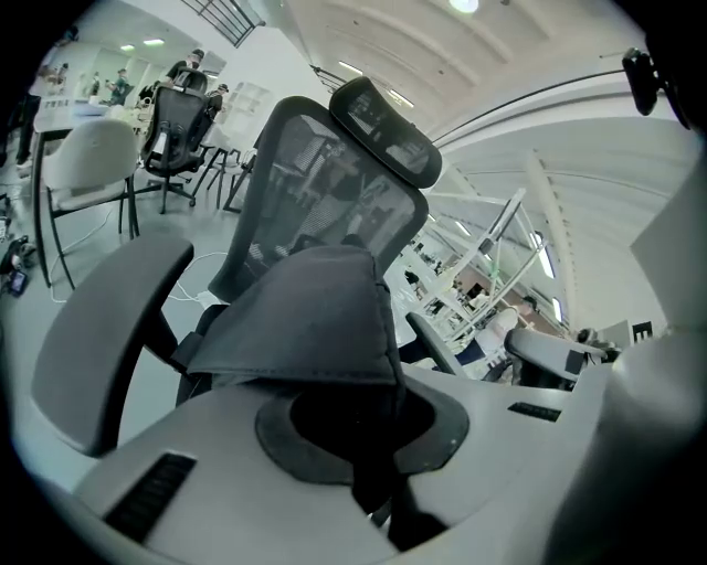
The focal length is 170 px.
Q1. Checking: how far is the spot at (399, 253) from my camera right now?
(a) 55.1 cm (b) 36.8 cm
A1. (a)

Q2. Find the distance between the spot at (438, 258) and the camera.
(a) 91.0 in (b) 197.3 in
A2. (b)

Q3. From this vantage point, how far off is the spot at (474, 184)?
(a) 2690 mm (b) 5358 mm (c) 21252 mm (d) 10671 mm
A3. (a)

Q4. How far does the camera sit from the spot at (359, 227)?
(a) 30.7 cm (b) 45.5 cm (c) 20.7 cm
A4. (b)

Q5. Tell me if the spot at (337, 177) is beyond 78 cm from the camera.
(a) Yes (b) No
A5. (b)

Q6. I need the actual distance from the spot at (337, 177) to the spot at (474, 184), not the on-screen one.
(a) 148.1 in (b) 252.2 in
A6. (a)

